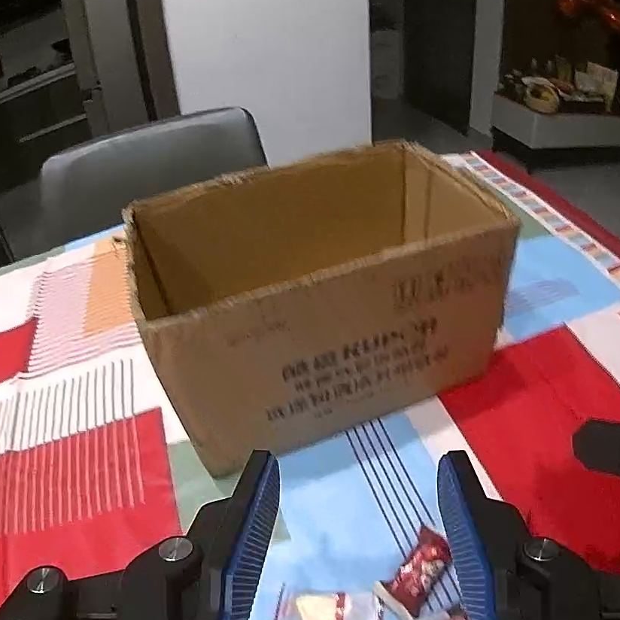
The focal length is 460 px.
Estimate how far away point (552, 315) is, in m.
0.429
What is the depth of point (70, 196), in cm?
59.0
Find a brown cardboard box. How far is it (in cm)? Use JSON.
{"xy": [315, 297], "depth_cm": 23.6}
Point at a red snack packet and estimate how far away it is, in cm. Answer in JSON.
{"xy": [423, 565], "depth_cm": 25.0}
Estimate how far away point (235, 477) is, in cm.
31.5
